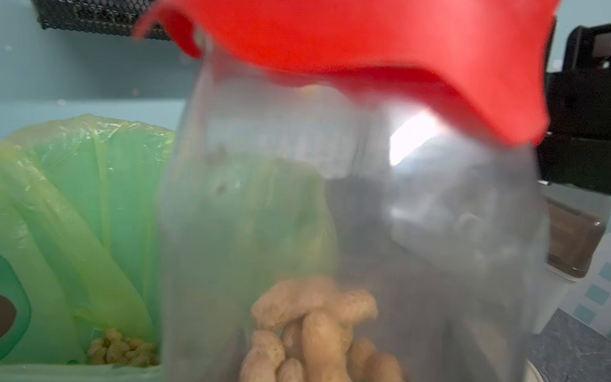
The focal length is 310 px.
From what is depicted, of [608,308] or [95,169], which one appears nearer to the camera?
[95,169]

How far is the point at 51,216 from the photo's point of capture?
0.23 m

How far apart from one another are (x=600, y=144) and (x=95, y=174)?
328 millimetres

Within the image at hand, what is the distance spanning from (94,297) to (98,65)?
1.165 ft

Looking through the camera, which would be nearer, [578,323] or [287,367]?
[287,367]

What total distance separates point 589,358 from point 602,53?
57.5 cm

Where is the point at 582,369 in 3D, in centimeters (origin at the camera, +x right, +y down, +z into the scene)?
(43.6, 26.3, 44.0)

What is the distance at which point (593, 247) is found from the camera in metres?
0.40

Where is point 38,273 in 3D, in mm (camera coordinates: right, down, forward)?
(-173, 51, 226)

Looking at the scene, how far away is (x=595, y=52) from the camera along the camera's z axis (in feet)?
0.39

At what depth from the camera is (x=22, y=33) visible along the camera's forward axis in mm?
431

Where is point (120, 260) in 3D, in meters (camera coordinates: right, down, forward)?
(-0.162, 0.057, 0.297)

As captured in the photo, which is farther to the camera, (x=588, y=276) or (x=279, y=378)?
(x=588, y=276)

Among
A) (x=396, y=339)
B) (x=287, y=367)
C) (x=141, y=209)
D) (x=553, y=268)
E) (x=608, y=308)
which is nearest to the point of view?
(x=287, y=367)

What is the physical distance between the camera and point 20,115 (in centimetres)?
46.1

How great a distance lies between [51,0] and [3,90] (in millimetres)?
225

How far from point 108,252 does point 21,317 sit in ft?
0.26

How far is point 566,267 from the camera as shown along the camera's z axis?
16.70 inches

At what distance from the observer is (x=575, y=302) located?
561 mm

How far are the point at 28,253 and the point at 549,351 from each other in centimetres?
65.7

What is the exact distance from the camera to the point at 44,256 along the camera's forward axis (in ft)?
0.76

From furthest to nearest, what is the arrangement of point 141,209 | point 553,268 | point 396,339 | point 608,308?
1. point 608,308
2. point 553,268
3. point 141,209
4. point 396,339

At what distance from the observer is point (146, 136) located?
0.932 ft
